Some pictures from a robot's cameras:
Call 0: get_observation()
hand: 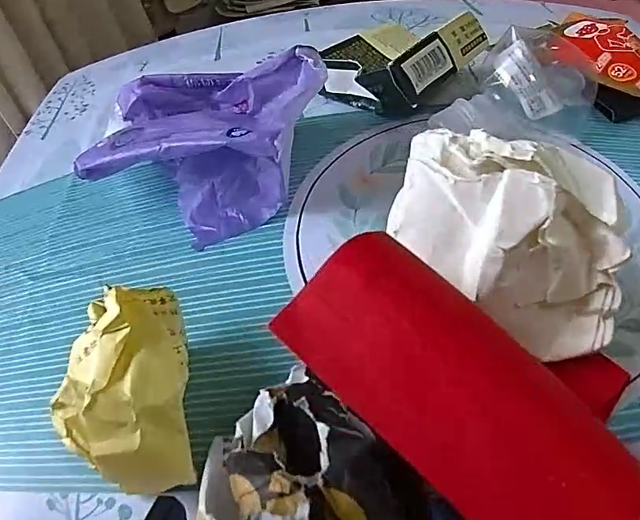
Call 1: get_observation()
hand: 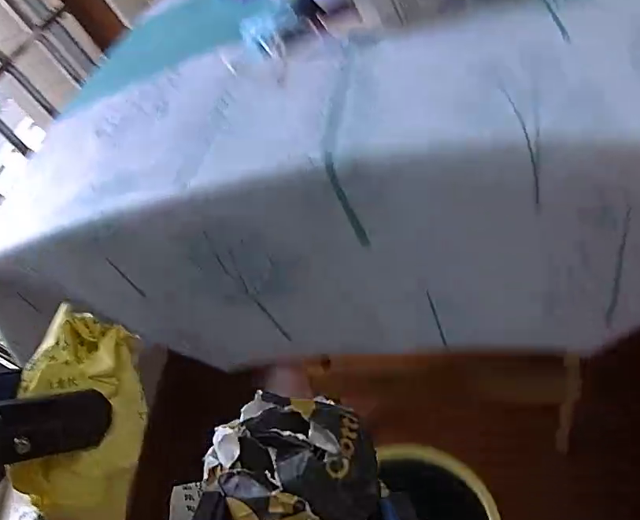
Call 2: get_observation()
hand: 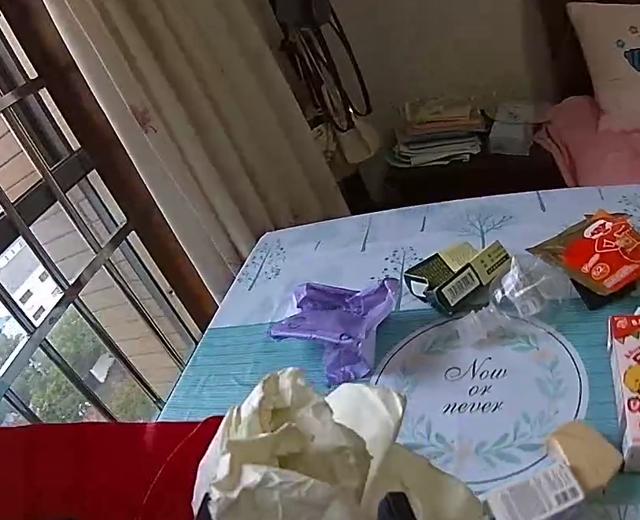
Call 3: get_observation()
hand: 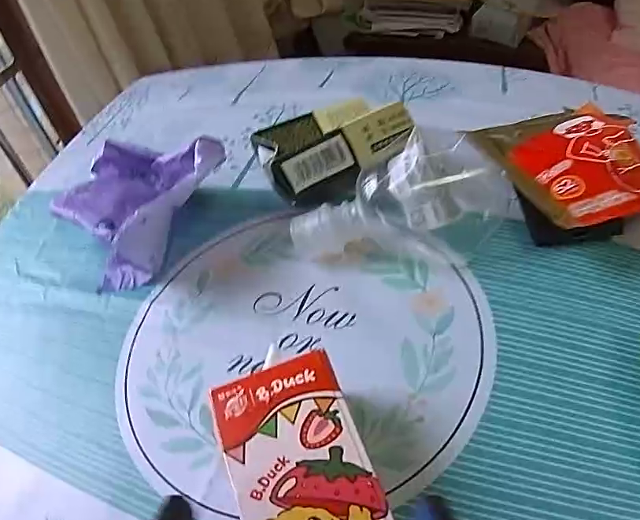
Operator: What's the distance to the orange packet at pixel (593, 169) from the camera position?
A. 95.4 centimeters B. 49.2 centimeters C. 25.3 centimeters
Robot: C. 25.3 centimeters
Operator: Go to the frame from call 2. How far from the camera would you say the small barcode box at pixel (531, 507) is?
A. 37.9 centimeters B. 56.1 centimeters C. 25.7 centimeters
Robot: C. 25.7 centimeters
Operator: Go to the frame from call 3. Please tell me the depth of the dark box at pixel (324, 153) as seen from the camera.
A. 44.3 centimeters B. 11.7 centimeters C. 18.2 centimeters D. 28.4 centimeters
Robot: D. 28.4 centimeters
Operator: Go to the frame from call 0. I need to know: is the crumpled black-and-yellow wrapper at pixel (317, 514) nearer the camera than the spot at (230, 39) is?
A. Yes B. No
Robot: A. Yes
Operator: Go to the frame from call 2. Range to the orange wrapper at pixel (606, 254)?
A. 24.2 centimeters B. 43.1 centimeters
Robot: B. 43.1 centimeters
